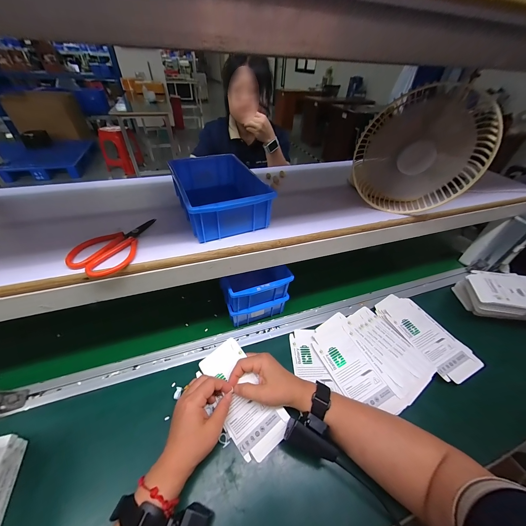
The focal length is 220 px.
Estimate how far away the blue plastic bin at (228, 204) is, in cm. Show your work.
Edges: (185, 212), (275, 191)
Real span ≈ 16.4 cm
Apparent span = √((275 − 185)² + (212 − 191)²) = 92 px
Distance = focal length × real span / apparent span = 220 × 16.4 / 92 = 39.2 cm
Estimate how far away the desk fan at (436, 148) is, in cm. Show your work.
Edges: (355, 148), (499, 148)
Real span ≈ 26.6 cm
Apparent span = 499 − 355 = 144 px
Distance = focal length × real span / apparent span = 220 × 26.6 / 144 = 40.6 cm
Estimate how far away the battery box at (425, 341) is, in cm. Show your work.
Edges: (387, 296), (470, 377)
Real span ≈ 25.2 cm
Apparent span = √((470 − 387)² + (377 − 296)²) = 116 px
Distance = focal length × real span / apparent span = 220 × 25.2 / 116 = 47.8 cm
